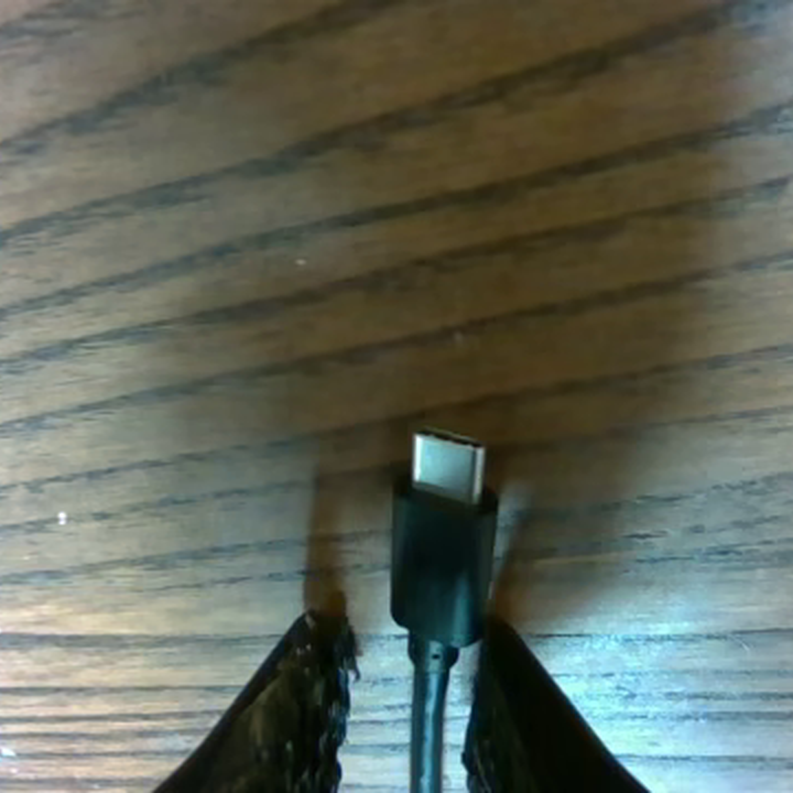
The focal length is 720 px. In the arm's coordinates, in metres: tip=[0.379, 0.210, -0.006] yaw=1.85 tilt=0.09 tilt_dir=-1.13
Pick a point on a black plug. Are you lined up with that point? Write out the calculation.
Black plug: pixel (448, 507)
Where the gripper would land: (417, 655)
Error right in the image ≈ 0.004 m
Error up in the image ≈ 0.025 m
Image right, in the arm's axes = (cos(yaw), sin(yaw)) = (cos(1.85), sin(1.85)) = (-0.276, 0.961)
Image up, in the arm's axes = (-sin(yaw), cos(yaw)) = (-0.961, -0.276)
Move = error right × image right + error up × image up = 0.004 × (-0.276, 0.961) + 0.025 × (-0.961, -0.276) = (-0.025, -0.003) m
Target = tip + move = (0.379, 0.210) + (-0.025, -0.003) = (0.354, 0.207) m
Length of the move = √((-0.025)² + (-0.003)²) = 0.025 m
Lined up (within 0.02 m)? 0.025 ≥ 0.02, so no
